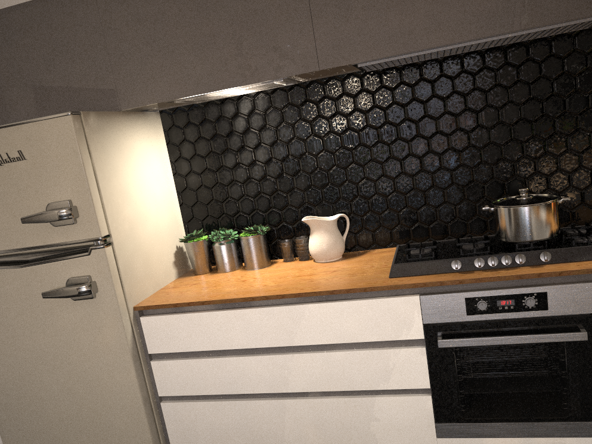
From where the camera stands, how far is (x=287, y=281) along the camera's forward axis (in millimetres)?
2233

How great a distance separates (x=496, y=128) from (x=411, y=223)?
0.55 m

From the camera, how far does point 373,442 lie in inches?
82.5

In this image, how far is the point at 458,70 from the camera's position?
2306mm

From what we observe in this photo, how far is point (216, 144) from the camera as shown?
8.67 feet

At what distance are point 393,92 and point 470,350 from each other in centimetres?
117

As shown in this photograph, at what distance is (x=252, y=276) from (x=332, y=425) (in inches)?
29.2

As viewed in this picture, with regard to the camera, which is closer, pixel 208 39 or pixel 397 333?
pixel 397 333

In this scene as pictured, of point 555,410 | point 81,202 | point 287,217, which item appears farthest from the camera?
point 287,217

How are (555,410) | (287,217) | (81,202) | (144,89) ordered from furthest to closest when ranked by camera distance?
(287,217) > (144,89) > (81,202) > (555,410)

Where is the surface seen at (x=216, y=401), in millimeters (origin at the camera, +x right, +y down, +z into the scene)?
(-342, 773, 2242)

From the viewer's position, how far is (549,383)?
1876mm

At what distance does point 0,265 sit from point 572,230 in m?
2.36

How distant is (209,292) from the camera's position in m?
2.27

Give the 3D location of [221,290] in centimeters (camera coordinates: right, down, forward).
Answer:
(-32, 30, 228)

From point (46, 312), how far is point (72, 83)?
102 centimetres

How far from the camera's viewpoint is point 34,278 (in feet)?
7.25

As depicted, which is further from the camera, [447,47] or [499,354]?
[447,47]

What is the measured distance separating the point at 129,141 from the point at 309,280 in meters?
1.02

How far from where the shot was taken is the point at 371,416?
6.81ft

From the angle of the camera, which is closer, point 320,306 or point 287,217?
point 320,306

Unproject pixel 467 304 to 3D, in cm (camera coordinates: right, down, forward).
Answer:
(62, 30, 190)

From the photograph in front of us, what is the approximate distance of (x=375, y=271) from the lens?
7.10ft
